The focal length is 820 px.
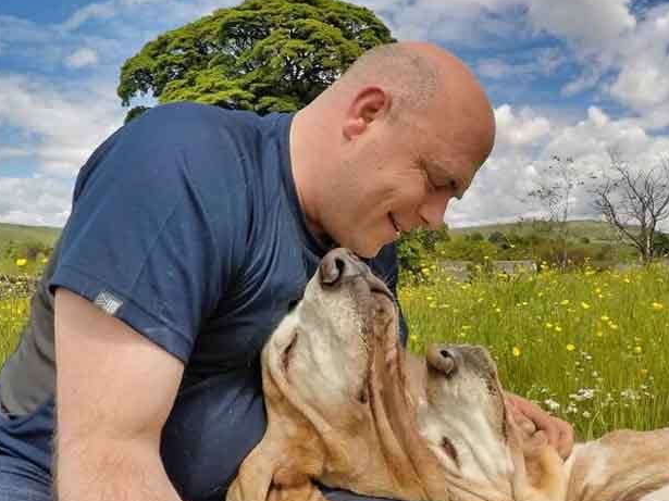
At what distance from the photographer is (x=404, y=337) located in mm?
3249

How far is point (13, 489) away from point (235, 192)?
103cm

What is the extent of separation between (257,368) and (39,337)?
0.66 meters

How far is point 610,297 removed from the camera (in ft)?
25.1

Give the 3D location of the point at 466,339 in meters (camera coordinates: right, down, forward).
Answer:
(0.91, 0.62, 5.72)

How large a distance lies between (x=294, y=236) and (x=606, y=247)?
2680 centimetres

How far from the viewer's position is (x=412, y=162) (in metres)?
2.63

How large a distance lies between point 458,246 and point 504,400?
23.4m

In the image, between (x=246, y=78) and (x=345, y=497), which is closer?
(x=345, y=497)

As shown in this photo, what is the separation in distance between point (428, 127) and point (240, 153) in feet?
1.98

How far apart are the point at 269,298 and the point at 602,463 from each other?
1.16m

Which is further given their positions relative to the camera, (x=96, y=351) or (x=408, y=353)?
(x=408, y=353)

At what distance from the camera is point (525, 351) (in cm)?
528

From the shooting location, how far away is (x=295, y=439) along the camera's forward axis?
2.39 metres

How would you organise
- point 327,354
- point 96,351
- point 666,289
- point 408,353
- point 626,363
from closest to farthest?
1. point 96,351
2. point 327,354
3. point 408,353
4. point 626,363
5. point 666,289

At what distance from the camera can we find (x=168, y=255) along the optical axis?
6.81ft

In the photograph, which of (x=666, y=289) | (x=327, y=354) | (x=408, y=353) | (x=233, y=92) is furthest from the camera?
(x=233, y=92)

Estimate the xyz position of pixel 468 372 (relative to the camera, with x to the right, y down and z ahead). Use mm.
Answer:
(419, 381, 2587)

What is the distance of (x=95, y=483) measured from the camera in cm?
196

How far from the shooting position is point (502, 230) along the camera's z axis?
30.3m

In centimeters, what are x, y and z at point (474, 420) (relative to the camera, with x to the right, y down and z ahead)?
(44, 53, 259)

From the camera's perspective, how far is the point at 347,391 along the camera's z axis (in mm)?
2359

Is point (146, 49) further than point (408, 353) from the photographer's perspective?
Yes
